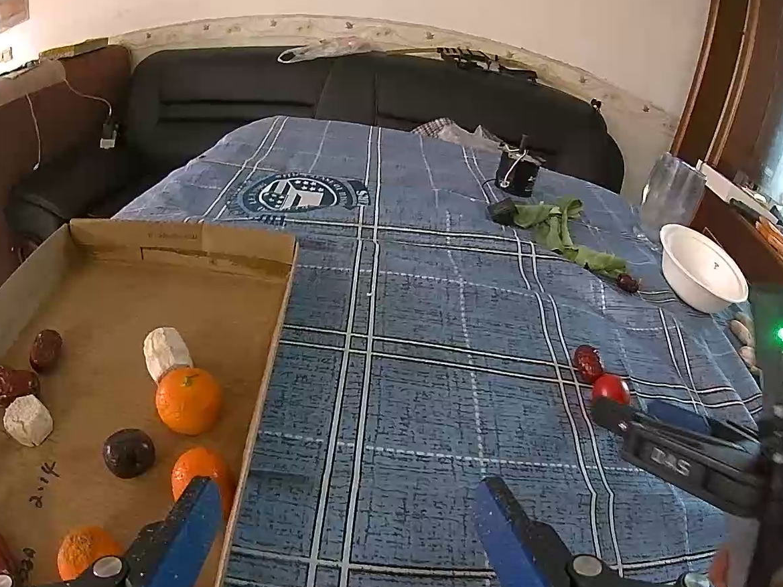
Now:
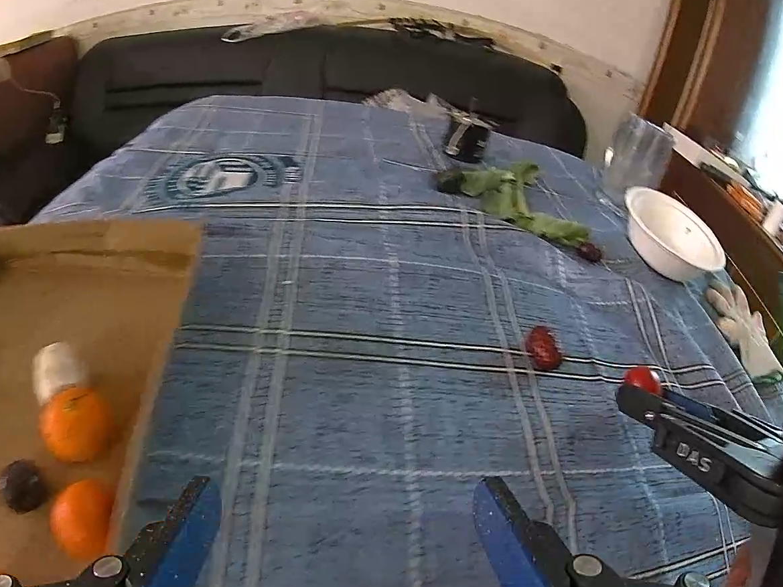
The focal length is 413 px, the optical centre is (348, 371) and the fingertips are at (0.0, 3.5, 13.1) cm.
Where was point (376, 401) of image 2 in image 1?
[450, 399]
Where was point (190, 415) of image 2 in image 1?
[289, 402]
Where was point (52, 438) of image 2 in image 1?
[167, 410]
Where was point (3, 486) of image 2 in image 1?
[107, 453]
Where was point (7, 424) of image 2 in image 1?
[105, 398]
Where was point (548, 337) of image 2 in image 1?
[592, 355]
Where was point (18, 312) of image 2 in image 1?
[110, 299]
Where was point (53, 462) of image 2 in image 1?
[164, 432]
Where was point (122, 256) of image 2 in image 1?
[215, 258]
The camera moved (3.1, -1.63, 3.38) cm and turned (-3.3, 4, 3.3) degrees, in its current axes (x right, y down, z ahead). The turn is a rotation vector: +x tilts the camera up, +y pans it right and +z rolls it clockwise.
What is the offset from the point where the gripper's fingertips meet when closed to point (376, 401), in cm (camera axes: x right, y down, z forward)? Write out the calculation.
Match in image 1: (450, 399)
Lens distortion: too large to triangulate
Estimated depth ≈ 21.8 cm
Right of the camera = (x - centre x) × depth / focal length = (376 - 348) × 21.8 / 413 = 1.5 cm
Down from the camera = (y - centre y) × depth / focal length = (401 - 371) × 21.8 / 413 = 1.6 cm
From the fingertips = (right, down, depth) - fingertips = (1.5, 1.6, 21.8) - (0.0, 3.5, 13.1) = (1.5, -1.9, 8.7) cm
Between the fingers? no
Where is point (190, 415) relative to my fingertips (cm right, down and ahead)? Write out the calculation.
Match in image 1: (289, 402)
Lens distortion: too large to triangulate
Estimated depth ≈ 19.8 cm
Right of the camera ≈ -8.0 cm
Down from the camera ≈ 2.2 cm
From the fingertips = (right, down, depth) - fingertips = (-8.0, 2.2, 19.8) - (0.0, 3.5, 13.1) = (-8.0, -1.3, 6.7) cm
Between the fingers? no
